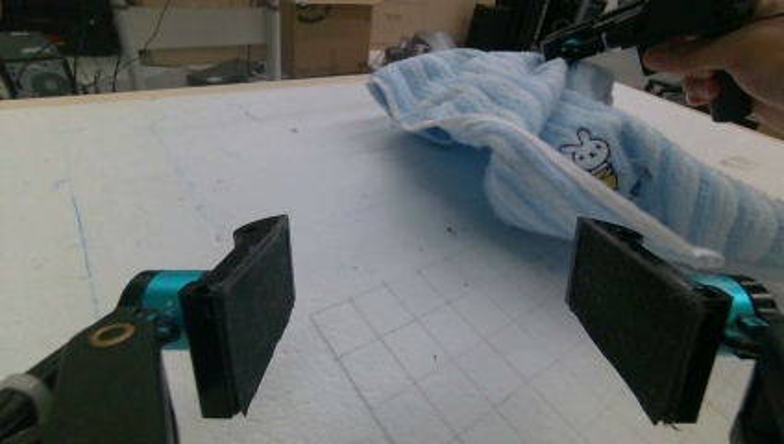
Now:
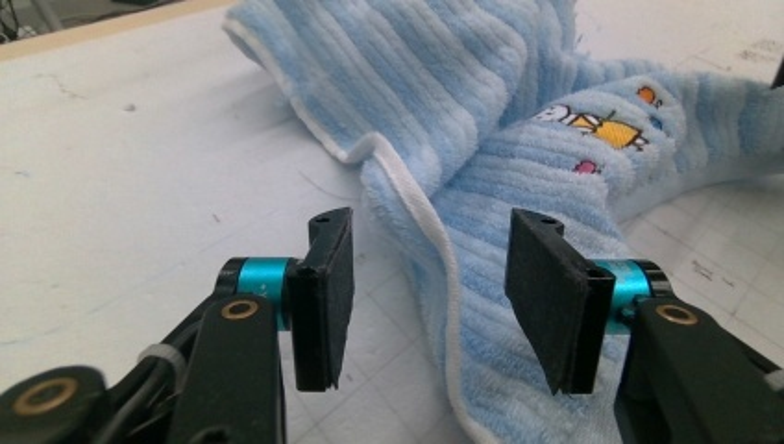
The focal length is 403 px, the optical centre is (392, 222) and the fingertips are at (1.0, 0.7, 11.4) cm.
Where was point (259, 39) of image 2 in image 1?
[389, 87]
